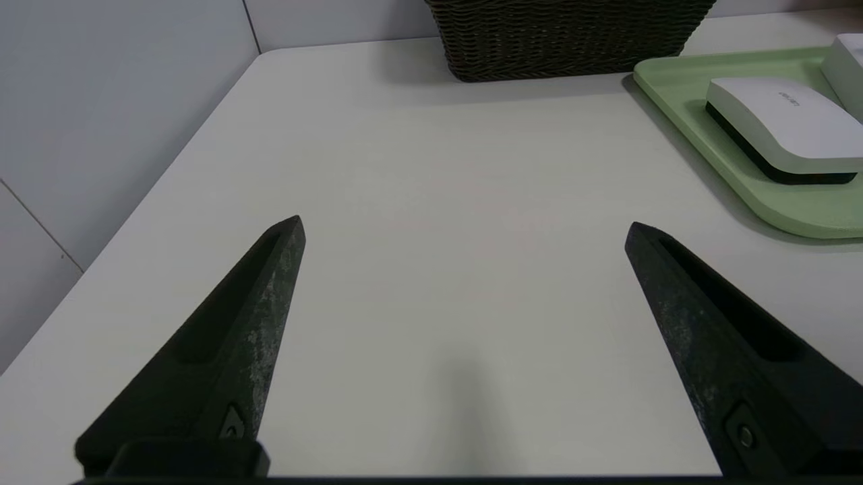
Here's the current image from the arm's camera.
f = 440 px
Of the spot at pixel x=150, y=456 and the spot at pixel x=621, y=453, the spot at pixel x=150, y=456 is higher.
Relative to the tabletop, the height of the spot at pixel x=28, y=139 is 7.2 centimeters.
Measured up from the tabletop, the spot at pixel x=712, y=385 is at 10.1 centimeters.
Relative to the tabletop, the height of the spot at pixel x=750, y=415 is 10.7 centimeters.
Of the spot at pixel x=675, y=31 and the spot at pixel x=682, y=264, the spot at pixel x=682, y=264 is higher.
